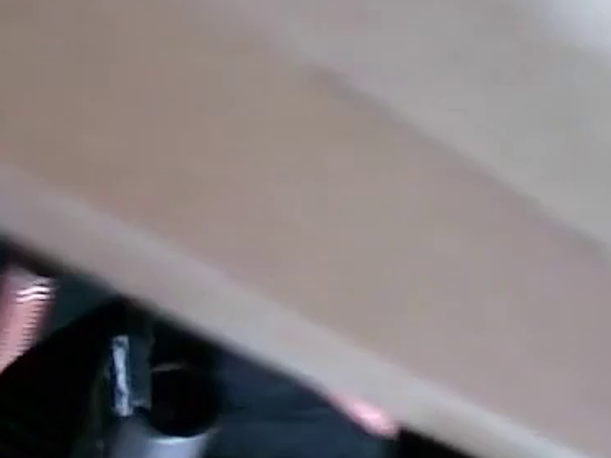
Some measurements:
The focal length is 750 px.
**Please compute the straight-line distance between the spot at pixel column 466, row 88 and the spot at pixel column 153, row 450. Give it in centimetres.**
That's roughly 8.8 centimetres.

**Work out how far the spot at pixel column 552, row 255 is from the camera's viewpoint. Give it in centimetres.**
The depth is 10.6 centimetres.

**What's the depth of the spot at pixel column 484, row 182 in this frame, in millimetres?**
The spot at pixel column 484, row 182 sits about 105 millimetres away.

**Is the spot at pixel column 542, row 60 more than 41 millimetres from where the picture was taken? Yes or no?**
yes

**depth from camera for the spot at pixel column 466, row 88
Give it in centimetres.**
Roughly 9.8 centimetres.

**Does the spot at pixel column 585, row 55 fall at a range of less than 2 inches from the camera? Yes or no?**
no

